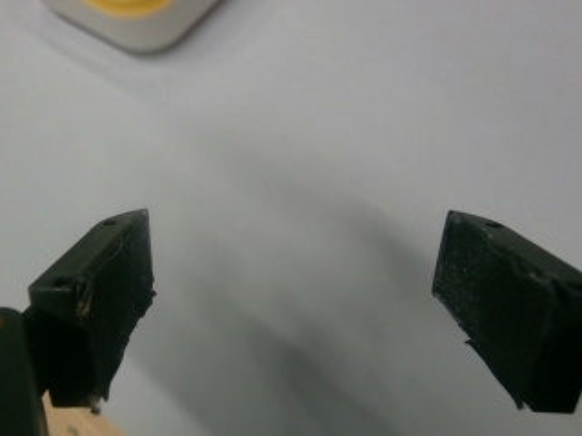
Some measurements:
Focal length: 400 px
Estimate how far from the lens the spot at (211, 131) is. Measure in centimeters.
18 centimetres
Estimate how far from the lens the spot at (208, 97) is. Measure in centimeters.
18 centimetres
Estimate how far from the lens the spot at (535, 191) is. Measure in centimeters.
17 centimetres
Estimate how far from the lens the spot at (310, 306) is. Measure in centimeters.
15 centimetres
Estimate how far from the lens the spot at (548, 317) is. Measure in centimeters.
7 centimetres
